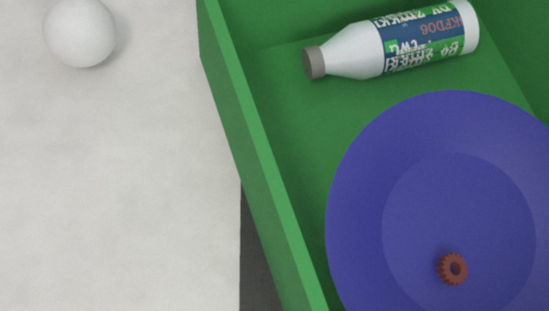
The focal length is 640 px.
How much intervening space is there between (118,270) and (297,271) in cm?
18.3

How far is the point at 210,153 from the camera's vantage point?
58.2cm

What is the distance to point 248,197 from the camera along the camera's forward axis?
55.1 centimetres

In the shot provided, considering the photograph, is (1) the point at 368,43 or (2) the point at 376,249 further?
(1) the point at 368,43

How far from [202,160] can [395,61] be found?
19.7 centimetres

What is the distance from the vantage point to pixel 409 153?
0.499 m

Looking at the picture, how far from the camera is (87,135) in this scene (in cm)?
58.2

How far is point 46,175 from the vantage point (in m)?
0.563

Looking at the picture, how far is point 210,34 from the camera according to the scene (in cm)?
51.7

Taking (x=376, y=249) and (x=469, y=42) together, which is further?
(x=469, y=42)

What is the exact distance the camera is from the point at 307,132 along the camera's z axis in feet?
1.945

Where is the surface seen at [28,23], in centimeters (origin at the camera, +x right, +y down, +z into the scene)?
(-24.1, -13.0, 63.2)

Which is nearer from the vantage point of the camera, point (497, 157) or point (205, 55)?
point (497, 157)

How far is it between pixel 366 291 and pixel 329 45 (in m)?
0.234

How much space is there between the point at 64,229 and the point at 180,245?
3.91 inches

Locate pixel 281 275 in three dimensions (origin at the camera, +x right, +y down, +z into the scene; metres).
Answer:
(0.006, 0.090, 0.484)

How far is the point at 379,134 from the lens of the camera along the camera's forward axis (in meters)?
0.489

